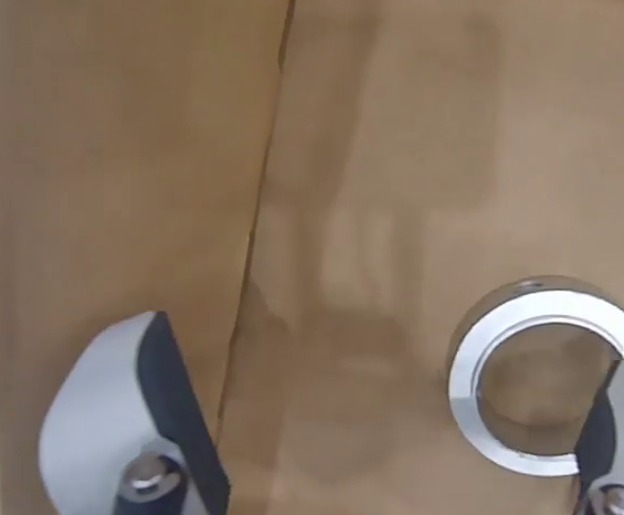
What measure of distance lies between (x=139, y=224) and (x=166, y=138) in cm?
1.6

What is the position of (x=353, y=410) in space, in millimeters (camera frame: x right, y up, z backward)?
(11, -43, -145)

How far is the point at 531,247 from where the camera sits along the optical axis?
0.409ft

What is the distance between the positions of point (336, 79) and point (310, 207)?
0.030 metres

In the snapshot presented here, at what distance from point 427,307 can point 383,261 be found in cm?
1.6

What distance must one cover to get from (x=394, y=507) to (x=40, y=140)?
0.418 feet

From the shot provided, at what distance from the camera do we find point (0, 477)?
0.094 meters

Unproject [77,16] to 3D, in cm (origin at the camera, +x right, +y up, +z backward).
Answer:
(-3.3, 3.4, -8.5)

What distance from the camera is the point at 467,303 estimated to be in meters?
0.131

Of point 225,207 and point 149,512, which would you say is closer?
point 149,512

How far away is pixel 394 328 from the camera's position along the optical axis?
0.451 feet

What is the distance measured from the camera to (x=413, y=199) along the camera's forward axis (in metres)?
0.130

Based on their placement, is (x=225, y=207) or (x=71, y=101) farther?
(x=225, y=207)

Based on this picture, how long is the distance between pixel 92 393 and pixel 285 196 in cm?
6.6

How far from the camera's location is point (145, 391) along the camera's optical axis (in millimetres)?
94

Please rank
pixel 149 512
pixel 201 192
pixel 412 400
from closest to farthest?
pixel 149 512, pixel 201 192, pixel 412 400

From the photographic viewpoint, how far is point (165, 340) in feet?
0.353

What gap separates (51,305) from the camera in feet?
0.308

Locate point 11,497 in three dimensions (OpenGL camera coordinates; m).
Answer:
(-0.056, -0.044, -0.097)

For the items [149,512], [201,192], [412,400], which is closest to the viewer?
[149,512]

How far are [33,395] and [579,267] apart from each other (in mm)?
119

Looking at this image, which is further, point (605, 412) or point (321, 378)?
point (321, 378)

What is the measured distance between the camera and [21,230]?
0.087 metres
